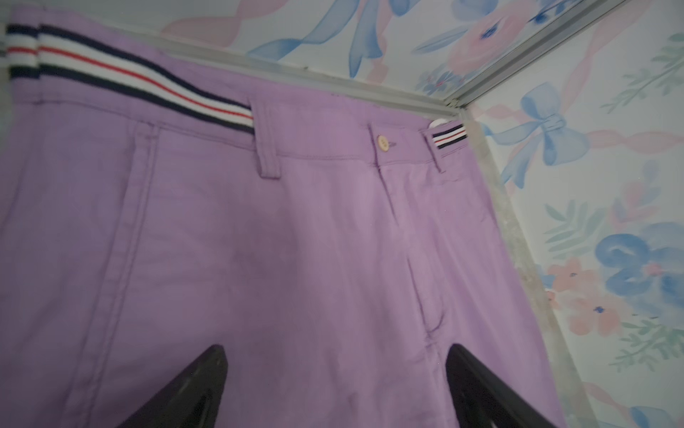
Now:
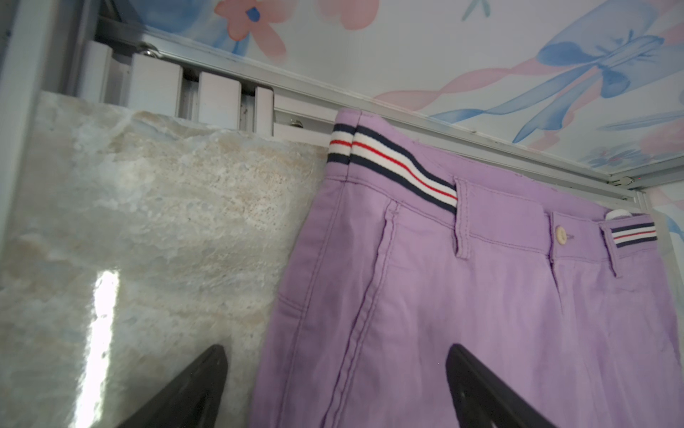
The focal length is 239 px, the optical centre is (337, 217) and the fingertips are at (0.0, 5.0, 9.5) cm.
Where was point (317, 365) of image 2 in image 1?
[36, 341]
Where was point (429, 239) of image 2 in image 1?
[218, 163]
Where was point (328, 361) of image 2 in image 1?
[59, 333]
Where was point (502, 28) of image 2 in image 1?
out of view
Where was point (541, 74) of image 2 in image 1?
out of view
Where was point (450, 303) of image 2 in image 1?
[260, 224]
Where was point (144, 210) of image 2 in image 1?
out of view
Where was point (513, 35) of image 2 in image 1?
out of view
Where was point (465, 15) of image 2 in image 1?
out of view
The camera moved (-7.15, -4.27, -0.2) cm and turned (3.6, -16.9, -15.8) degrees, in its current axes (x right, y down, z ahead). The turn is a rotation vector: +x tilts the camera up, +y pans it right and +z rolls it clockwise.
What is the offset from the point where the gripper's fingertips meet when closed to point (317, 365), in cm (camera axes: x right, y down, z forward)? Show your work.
In image 1: (36, 341)
Lens distortion: small
Corrected for the turn = (36, 341) rotated by (-3.6, 16.9, 15.8) degrees = (151, 267)
Parallax in x = 151 - 317 = -166 px
Pixels from centre = 151 - 337 = -186 px
Depth = (focal length · move right - pixels from centre · move ahead) / parallax = (239 · (-7.15) - (-186) · (-0.2)) / (-166) = (-1708.85 - 37.2) / (-166) = -1746.05 / (-166) = 10.5 cm
Right of the camera ≈ -0.9 cm
Down from the camera ≈ 6.1 cm
Offset = (right, down, depth) - fingertips = (-0.9, 6.1, 10.5) - (0.0, 5.0, 9.5) = (-0.9, 1.1, 1.0) cm
Between the fingers? maybe
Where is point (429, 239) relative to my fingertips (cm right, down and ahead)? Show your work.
In image 1: (218, 163)
Lens distortion: small
Corrected for the turn = (218, 163) rotated by (-3.6, 16.9, 15.8) degrees = (312, 164)
Parallax in x = 312 - 429 = -117 px
Pixels from centre = 312 - 337 = -25 px
Depth = (focal length · move right - pixels from centre · move ahead) / parallax = (239 · (-7.15) - (-25) · (-0.2)) / (-117) = (-1708.85 - 5) / (-117) = -1713.85 / (-117) = 14.6 cm
Right of the camera = (x - centre x) · depth / focal length = (429 - 337) · 14.6 / 239 = 5.6 cm
Down from the camera = (y - centre y) · depth / focal length = (239 - 217) · 14.6 / 239 = 1.3 cm
Offset = (right, down, depth) - fingertips = (5.6, 1.3, 14.6) - (0.0, 5.0, 9.5) = (5.6, -3.7, 5.1) cm
Between the fingers? no
